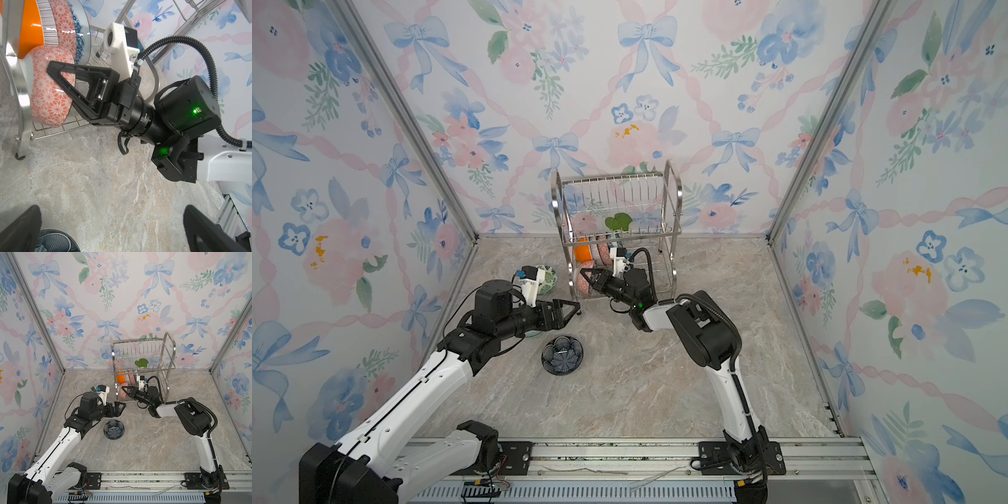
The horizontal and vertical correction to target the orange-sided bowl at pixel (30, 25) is 12 cm left and 11 cm up.
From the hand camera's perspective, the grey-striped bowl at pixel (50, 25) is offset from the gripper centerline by 12 cm up.
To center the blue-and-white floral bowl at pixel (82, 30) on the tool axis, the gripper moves 6 cm left and 11 cm up.
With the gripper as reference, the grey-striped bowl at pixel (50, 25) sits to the left.
